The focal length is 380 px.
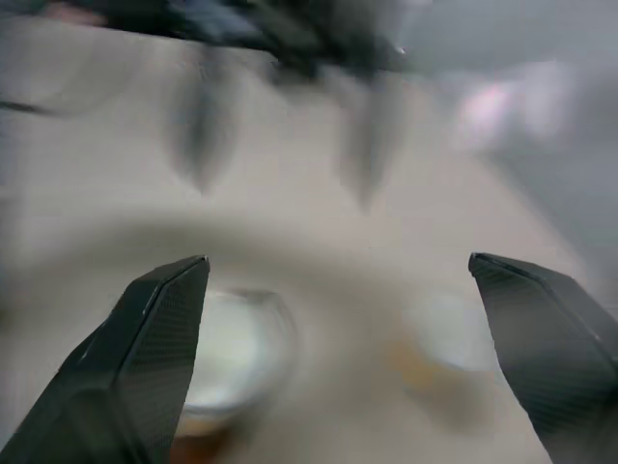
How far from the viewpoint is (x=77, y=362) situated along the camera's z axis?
5.9 centimetres

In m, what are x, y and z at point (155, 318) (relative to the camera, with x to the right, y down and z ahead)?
(-0.027, 0.016, 0.069)

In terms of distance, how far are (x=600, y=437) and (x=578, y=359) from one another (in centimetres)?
1.2

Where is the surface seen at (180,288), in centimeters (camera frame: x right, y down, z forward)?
(-2.7, 1.2, 8.2)

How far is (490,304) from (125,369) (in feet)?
0.268

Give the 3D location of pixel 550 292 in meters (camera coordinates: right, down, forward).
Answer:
(0.047, 0.012, 0.072)

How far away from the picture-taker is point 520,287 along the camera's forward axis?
0.080 metres

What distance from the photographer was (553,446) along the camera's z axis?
7.0cm

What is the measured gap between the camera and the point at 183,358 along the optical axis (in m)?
0.083

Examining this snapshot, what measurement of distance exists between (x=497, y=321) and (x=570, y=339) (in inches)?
0.92

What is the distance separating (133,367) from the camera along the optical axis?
0.061m

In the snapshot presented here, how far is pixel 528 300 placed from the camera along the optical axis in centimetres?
7.8

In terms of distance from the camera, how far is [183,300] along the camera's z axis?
84 mm

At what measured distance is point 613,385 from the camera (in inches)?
2.30

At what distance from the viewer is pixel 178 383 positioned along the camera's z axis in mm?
79
